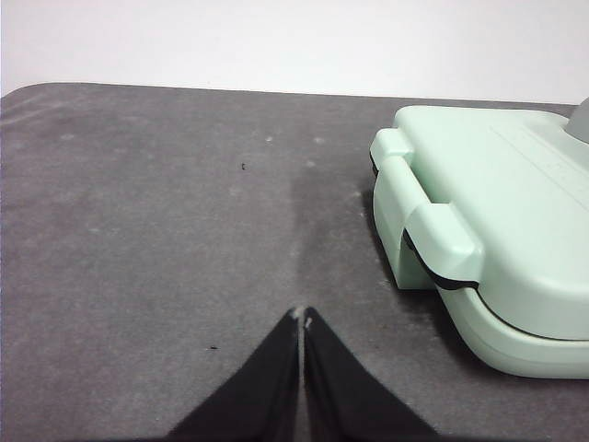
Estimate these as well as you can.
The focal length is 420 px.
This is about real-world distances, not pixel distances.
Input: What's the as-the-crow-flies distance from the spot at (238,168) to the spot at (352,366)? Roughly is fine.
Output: ~15 inches.
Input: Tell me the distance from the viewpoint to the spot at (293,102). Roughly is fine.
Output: ~26 inches.
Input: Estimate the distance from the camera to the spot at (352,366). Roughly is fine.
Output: ~3 inches.
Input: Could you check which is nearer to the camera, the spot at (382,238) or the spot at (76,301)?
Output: The spot at (76,301).
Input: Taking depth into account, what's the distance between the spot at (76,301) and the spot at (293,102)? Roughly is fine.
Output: ~18 inches.
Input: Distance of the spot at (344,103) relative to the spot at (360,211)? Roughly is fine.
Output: ~13 inches.
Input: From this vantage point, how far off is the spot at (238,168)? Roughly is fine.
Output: ~18 inches.
